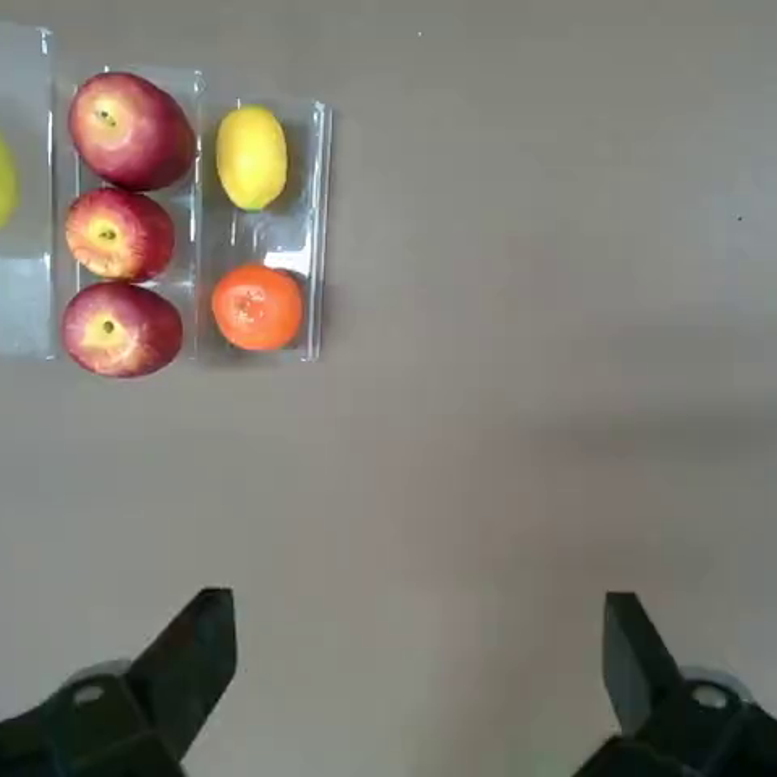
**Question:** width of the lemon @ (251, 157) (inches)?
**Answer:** approximately 2.3 in

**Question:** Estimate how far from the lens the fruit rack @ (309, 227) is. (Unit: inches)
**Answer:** approximately 22.9 in

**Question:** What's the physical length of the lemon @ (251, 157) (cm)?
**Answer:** approximately 8.5 cm

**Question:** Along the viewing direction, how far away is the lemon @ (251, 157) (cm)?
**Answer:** approximately 50.7 cm

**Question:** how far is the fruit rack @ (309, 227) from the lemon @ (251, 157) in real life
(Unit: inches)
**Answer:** approximately 3.5 in

